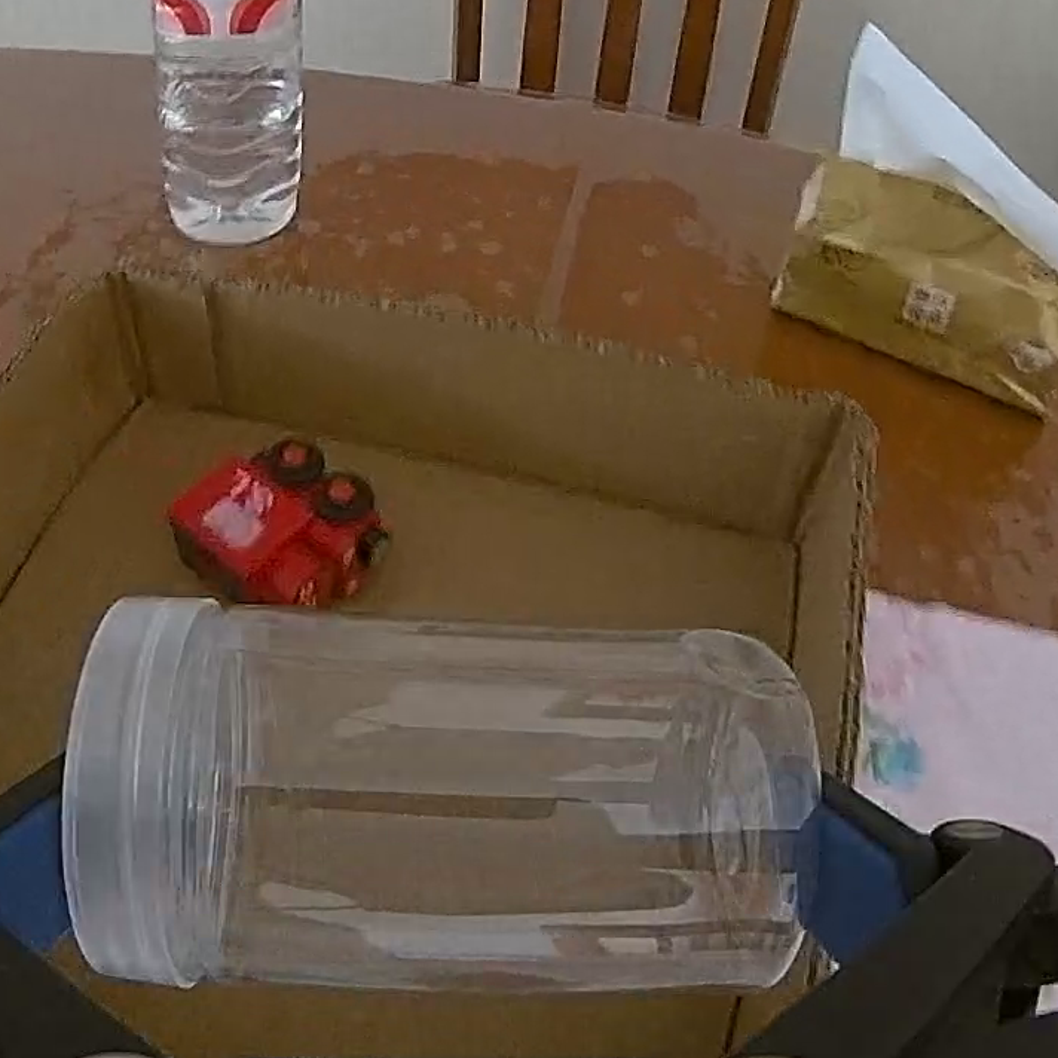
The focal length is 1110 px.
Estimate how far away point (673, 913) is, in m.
0.11
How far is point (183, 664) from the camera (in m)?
0.11
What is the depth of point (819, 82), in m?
1.15
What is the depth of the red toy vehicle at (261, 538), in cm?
33.0
